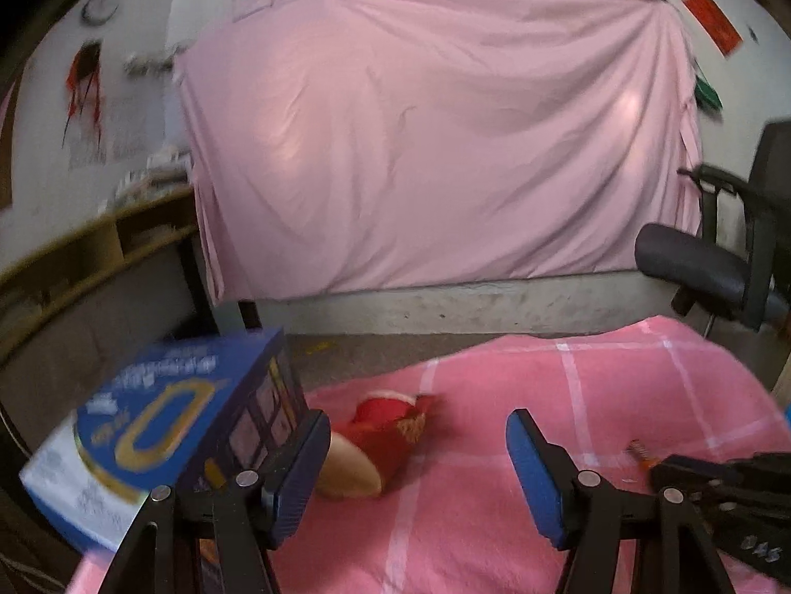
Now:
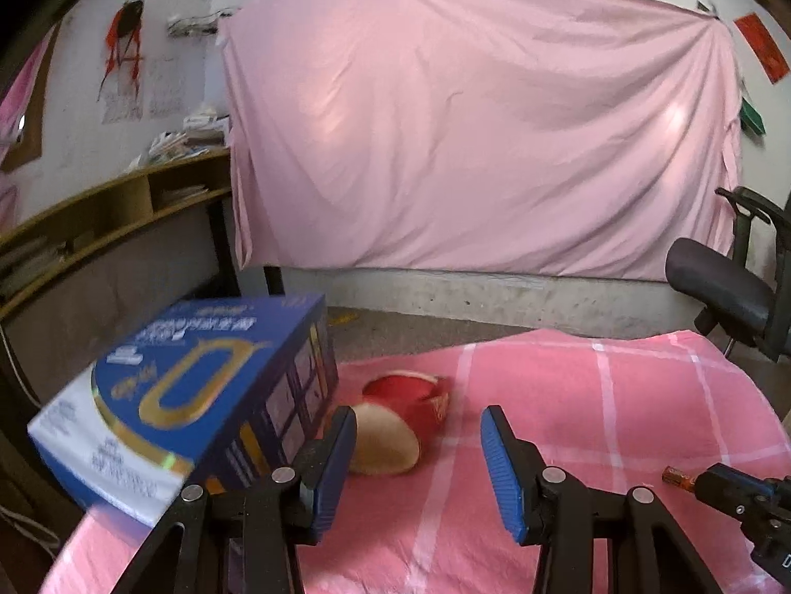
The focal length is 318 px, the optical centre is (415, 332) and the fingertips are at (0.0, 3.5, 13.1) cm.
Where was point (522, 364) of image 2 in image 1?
[486, 374]
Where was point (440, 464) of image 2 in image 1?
[410, 483]
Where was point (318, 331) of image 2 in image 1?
[278, 365]
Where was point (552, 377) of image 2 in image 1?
[517, 383]
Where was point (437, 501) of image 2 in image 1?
[405, 522]
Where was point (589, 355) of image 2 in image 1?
[553, 356]
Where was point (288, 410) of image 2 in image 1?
[254, 443]
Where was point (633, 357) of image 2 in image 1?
[600, 352]
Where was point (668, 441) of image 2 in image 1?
[646, 433]
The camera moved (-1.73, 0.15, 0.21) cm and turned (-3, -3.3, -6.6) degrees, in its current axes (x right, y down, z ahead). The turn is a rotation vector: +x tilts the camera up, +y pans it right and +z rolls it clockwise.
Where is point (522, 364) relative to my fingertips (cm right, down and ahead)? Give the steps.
In image 1: (486, 374)
Lens distortion: too large to triangulate
Depth by eye: about 21.9 cm
Right of the camera: about 7.7 cm
Down from the camera: about 2.3 cm
Offset = (right, down, depth) - fingertips = (7.7, 2.3, 21.9) - (0.0, 3.5, 13.1) = (7.7, -1.2, 8.8) cm
Between the fingers? no
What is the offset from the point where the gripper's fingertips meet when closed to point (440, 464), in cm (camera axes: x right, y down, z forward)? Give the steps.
In image 1: (410, 483)
Lens distortion: too large to triangulate
Depth by eye: about 15.8 cm
Right of the camera: about 1.4 cm
Down from the camera: about 7.0 cm
Offset = (right, down, depth) - fingertips = (1.4, 7.0, 15.8) - (0.0, 3.5, 13.1) = (1.4, 3.5, 2.7) cm
Between the fingers? no
